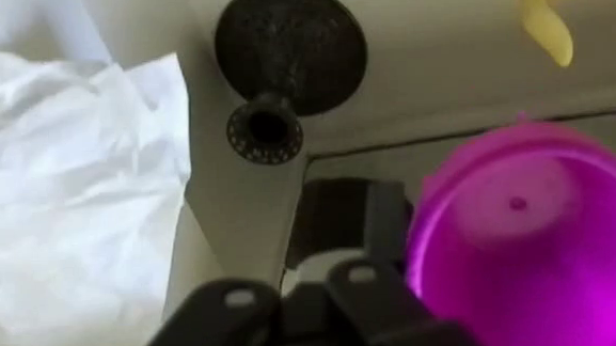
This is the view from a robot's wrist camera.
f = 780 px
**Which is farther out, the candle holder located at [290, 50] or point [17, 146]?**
The candle holder located at [290, 50].

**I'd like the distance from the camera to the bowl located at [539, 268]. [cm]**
About 19.5 centimeters.

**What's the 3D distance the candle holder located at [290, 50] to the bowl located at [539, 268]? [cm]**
About 30.3 centimeters.

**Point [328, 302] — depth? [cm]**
About 12.3 centimeters.

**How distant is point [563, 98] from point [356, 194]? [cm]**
About 14.9 centimeters.

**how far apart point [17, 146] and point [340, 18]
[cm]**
About 24.2 centimeters.

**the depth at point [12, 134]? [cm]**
About 26.6 centimeters.

